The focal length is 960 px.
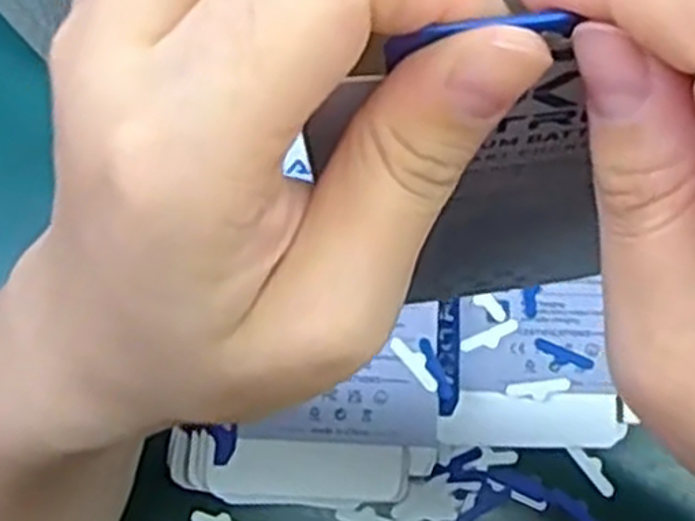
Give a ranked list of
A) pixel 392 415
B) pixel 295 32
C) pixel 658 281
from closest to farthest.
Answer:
pixel 295 32 < pixel 658 281 < pixel 392 415

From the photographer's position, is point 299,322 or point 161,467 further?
point 161,467

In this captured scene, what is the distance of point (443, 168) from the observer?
0.148m

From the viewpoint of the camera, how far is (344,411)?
38.8 cm

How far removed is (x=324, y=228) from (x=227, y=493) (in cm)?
25.7

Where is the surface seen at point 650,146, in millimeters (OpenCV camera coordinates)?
(45, -17, 140)

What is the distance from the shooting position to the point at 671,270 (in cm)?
14.3

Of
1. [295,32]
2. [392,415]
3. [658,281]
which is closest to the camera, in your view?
[295,32]

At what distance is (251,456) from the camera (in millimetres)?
387

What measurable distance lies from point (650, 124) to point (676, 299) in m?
0.027

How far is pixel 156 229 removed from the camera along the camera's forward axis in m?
0.137

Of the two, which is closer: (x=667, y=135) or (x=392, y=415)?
(x=667, y=135)

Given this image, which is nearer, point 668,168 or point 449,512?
point 668,168

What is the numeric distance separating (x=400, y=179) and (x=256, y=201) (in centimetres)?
2.3

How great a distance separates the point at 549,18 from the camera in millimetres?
139

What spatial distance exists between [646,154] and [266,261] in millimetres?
60

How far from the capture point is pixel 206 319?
0.150 meters

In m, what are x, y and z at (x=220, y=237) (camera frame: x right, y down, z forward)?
(-0.018, -0.003, 0.138)

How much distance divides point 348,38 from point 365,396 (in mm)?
275

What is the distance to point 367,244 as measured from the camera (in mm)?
150

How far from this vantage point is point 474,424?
0.412m

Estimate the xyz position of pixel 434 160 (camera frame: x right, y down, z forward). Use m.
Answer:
(0.014, -0.016, 0.147)
